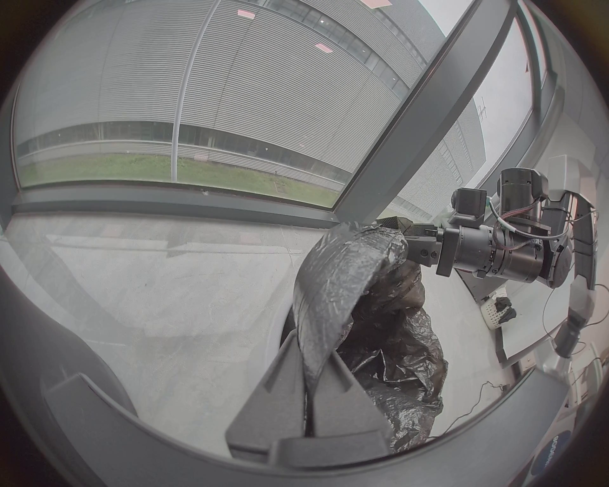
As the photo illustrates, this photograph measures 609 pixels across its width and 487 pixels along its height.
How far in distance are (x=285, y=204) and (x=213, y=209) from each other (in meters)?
0.253

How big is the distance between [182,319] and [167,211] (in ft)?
0.989

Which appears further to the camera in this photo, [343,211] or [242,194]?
[343,211]

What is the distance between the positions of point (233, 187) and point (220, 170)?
0.245 feet

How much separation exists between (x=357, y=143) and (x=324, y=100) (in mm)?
200

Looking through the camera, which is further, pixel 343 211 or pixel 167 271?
pixel 343 211

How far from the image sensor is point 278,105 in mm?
348

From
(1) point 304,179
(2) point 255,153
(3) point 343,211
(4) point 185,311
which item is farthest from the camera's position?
(3) point 343,211

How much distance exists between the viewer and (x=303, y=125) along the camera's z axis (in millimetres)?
413

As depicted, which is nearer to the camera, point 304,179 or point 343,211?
point 304,179

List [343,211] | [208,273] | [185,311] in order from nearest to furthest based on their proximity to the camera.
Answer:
1. [185,311]
2. [208,273]
3. [343,211]

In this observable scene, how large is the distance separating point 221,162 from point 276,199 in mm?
227

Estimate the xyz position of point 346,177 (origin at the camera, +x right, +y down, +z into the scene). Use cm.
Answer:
(16.8, -26.7, 61.5)

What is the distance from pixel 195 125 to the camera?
312 millimetres

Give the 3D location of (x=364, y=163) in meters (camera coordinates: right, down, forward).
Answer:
(0.231, -0.313, 0.574)

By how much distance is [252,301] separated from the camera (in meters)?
0.359

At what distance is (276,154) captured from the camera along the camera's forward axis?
46.1cm

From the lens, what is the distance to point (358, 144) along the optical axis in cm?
51.4

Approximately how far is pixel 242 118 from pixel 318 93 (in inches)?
8.46

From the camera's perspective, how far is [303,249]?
554 mm

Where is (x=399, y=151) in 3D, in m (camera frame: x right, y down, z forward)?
(0.316, -0.310, 0.454)

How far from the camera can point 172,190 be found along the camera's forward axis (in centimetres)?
39.3

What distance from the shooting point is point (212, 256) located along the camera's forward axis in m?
0.385
